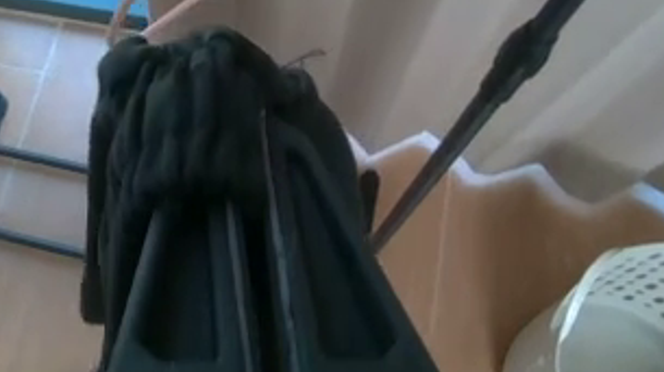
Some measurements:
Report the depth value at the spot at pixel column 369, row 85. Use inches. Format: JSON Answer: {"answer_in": 46.4}
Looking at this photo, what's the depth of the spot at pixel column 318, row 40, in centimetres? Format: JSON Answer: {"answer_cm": 109.4}
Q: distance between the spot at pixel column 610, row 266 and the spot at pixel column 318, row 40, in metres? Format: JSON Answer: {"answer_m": 0.530}
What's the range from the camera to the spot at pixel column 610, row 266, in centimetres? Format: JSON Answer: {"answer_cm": 110.9}
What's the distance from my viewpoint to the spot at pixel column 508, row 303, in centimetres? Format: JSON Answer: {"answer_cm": 137.9}
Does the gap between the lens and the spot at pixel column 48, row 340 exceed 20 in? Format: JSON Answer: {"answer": true}
